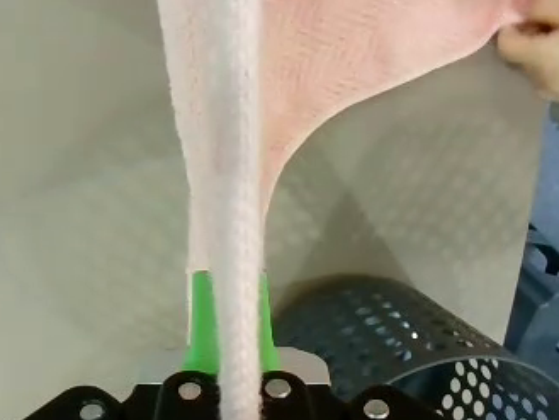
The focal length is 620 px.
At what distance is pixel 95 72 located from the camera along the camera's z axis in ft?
1.493

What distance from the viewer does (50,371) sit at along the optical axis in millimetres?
530

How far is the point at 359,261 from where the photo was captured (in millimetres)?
559

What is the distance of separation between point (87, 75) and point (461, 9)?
0.314 meters

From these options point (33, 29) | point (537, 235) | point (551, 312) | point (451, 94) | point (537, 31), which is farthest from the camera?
point (537, 235)

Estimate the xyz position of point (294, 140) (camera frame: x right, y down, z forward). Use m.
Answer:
(0.013, -0.056, 0.496)

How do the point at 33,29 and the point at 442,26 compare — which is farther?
the point at 442,26

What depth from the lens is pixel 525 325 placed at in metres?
1.259

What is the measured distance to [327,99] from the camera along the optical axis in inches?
19.27

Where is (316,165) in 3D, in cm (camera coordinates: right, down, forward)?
(3.2, -3.7, 52.0)

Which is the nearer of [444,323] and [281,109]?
[444,323]

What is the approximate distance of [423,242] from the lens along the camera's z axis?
0.568 m

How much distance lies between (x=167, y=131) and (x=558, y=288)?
3.637ft

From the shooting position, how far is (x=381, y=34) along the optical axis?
481 millimetres

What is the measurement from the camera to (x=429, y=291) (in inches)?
23.18

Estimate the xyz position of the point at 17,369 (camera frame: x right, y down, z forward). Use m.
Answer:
(-0.238, 0.153, 0.523)

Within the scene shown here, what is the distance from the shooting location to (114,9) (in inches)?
17.43

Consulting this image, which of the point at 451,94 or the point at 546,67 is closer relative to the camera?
the point at 546,67

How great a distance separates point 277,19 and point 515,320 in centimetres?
106.0

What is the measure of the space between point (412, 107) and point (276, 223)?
155 mm

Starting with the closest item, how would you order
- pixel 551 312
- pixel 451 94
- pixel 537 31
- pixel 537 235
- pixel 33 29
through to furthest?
pixel 33 29, pixel 537 31, pixel 451 94, pixel 551 312, pixel 537 235

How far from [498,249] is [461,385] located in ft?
0.458

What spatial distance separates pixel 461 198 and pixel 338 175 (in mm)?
127
